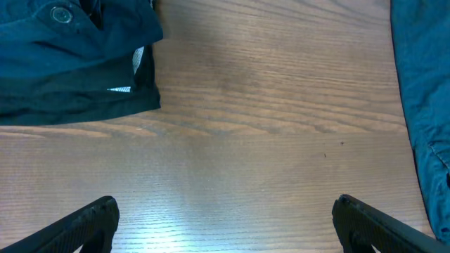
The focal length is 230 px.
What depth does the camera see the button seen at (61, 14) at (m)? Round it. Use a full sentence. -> The button seen at (61, 14) is at a depth of 0.21 m.
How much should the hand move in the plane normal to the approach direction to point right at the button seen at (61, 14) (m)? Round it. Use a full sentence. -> To center the button seen at (61, 14) on the tool axis, the gripper moves 0.16 m to the left and 0.07 m up.
